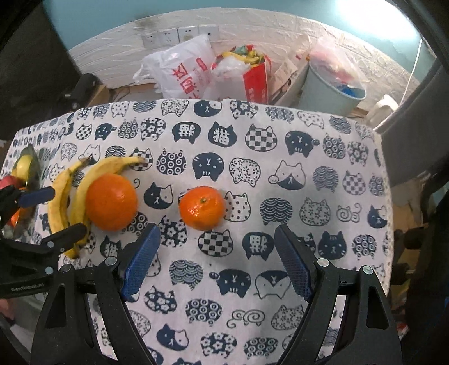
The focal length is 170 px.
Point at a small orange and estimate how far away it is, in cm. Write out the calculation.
Pixel: (201, 207)
Edge pixels: (179, 208), (224, 208)
Apparent size = 224 - 179 = 45 px
Actual size ≈ 4.6 cm
Distance = focal length · actual size / apparent size = 170 · 4.6 / 45 = 17.4 cm
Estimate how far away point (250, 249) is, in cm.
18.4
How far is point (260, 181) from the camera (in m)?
0.209
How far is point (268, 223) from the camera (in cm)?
19.2
